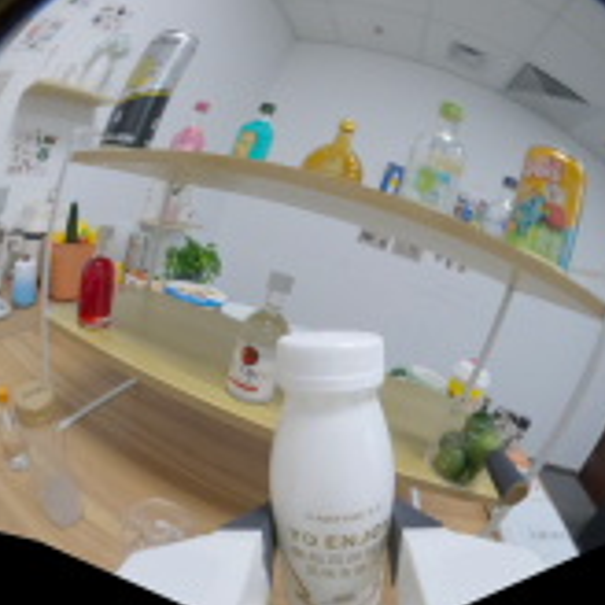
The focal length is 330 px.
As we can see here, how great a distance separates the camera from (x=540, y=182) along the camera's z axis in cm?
16.5

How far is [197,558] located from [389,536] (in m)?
0.071

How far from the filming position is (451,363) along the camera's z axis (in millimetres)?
1933

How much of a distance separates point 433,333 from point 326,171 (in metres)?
1.853

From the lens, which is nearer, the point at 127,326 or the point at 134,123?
the point at 134,123

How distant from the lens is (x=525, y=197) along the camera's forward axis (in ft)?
0.577

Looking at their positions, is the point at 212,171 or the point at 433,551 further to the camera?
the point at 212,171

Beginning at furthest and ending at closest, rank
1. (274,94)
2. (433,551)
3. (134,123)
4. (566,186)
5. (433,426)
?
(274,94) > (433,426) > (134,123) > (566,186) > (433,551)

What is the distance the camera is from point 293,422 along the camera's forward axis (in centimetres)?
9.2

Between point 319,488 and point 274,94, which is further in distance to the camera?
point 274,94

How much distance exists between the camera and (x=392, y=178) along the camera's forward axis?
1851mm

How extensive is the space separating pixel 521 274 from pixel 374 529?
0.630 feet

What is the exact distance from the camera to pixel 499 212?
26.5 cm

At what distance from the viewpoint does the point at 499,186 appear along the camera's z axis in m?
1.722

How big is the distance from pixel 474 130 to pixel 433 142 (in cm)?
212.9

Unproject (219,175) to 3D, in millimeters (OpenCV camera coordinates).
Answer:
(-65, -101, 233)

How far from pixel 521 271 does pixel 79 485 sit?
0.444 m

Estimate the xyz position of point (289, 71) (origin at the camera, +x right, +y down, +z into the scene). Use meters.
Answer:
(-0.130, -1.727, 1.913)

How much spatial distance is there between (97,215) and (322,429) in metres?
1.368

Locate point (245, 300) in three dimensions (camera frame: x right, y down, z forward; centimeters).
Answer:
(-39.2, -1.8, 219.1)

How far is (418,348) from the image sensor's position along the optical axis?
197.2cm

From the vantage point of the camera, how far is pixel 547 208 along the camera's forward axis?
16.2cm

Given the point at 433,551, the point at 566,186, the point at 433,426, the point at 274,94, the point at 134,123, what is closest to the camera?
the point at 433,551
